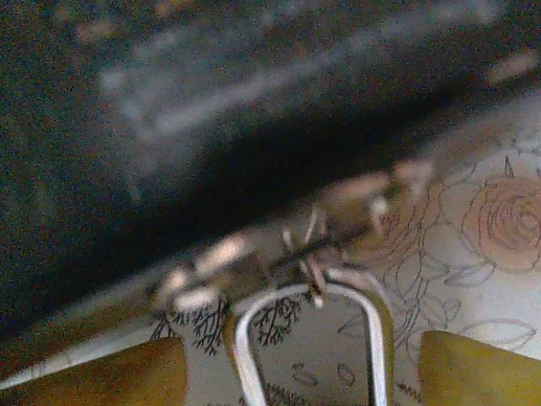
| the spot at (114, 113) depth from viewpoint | 4.5 inches |
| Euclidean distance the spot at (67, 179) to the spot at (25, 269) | 1.0 inches |
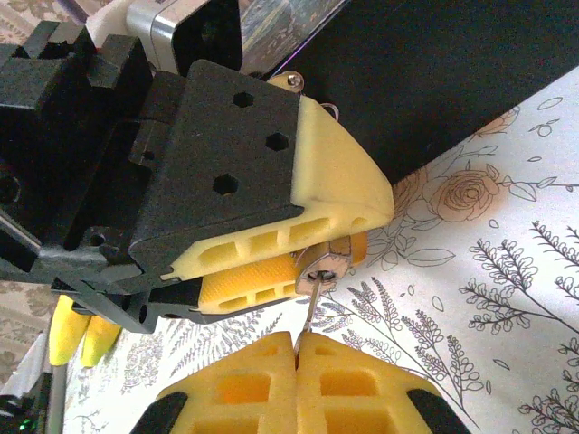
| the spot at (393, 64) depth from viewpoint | 5.0 inches |
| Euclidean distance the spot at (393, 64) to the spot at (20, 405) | 20.8 inches |
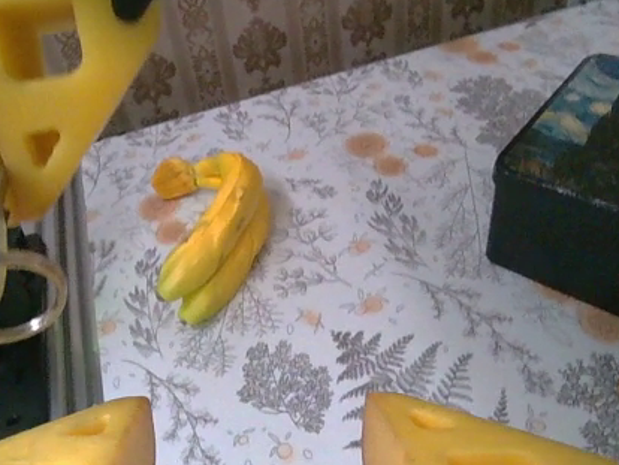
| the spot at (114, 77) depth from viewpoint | 2.9 inches |
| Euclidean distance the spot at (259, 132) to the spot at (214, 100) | 6.3 inches |
